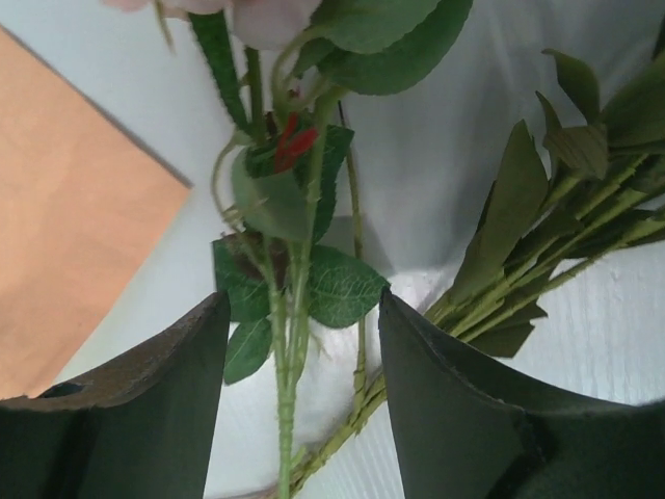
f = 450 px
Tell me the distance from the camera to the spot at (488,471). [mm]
Approximately 62 mm.
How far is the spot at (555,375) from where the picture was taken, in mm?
About 163 mm from the camera.
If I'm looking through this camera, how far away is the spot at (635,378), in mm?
It's about 156 mm away.
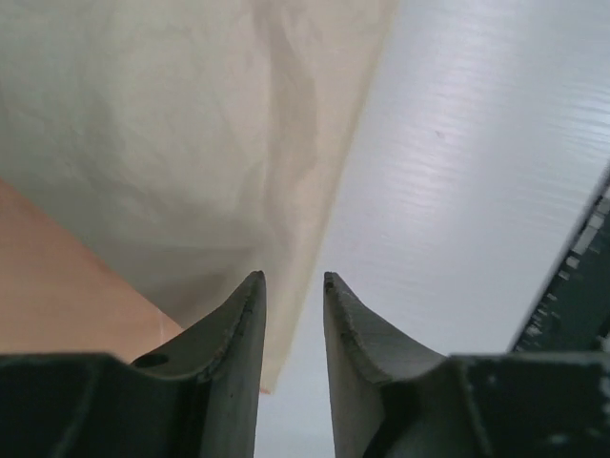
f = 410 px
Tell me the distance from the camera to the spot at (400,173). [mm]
Approximately 185 mm.
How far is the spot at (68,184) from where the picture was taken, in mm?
About 177 mm from the camera.
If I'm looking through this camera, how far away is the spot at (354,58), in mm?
It's about 163 mm away.
